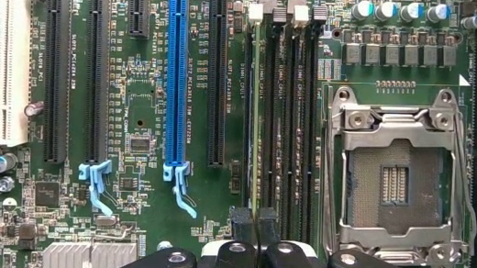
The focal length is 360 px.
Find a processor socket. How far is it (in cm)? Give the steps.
Pixel: (399, 183)
Opposite edges: (325, 182), (468, 185)
Apparent span = √((468 - 325)² + (185 - 182)²) = 143 px
Real span ≈ 7.7 cm
Depth = focal length · real span / apparent span = 360 · 7.7 / 143 = 19.4 cm
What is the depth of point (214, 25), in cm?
18.5
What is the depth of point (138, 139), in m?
0.19
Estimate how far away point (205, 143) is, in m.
0.19
